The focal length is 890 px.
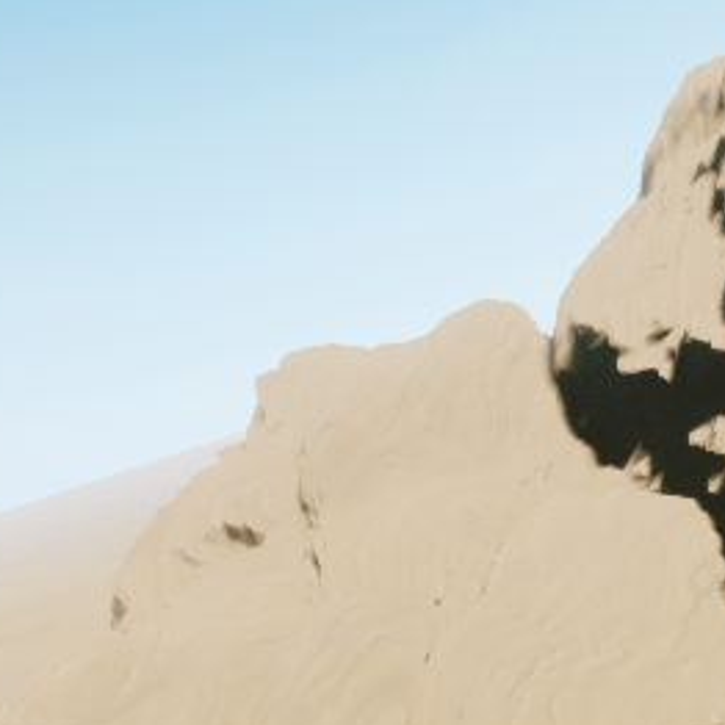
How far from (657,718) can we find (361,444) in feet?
97.1

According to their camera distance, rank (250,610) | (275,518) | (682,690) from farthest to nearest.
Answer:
(275,518), (250,610), (682,690)

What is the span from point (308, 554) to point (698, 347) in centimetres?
3013

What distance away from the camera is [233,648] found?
53.0 meters

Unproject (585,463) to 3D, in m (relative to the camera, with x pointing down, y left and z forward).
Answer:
(7.65, -17.02, 65.56)

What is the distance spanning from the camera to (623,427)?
63225mm

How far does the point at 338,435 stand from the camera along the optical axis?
6636 cm

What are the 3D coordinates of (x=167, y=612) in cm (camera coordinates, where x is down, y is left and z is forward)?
(1701, 1267, 6534)

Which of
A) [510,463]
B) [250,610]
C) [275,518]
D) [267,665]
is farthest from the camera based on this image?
[275,518]

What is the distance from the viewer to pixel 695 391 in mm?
54330

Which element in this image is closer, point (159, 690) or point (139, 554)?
point (159, 690)

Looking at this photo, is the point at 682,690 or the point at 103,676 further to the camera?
the point at 103,676

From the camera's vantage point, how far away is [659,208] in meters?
61.9

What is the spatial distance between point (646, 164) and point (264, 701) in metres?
46.6

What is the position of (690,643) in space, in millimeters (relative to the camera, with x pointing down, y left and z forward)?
(15786, -18444, 47863)

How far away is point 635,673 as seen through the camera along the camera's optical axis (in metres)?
46.2

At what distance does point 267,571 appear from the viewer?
65.1 meters

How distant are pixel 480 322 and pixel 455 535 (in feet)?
66.7

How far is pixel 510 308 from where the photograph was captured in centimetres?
7257

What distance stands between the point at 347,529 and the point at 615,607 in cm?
1885

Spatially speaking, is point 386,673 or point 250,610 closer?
point 386,673

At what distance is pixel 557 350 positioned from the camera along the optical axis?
66662 mm

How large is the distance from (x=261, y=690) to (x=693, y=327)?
32207mm
